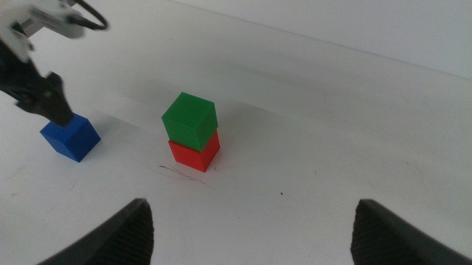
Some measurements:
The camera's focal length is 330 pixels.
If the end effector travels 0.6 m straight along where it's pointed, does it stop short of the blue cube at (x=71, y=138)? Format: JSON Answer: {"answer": false}
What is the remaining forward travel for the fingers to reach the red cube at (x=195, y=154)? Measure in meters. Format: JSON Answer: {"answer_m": 0.312}
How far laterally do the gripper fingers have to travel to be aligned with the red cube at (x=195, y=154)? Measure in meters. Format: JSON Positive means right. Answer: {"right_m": -0.062}
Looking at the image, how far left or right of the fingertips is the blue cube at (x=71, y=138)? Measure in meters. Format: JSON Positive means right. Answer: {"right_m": -0.242}
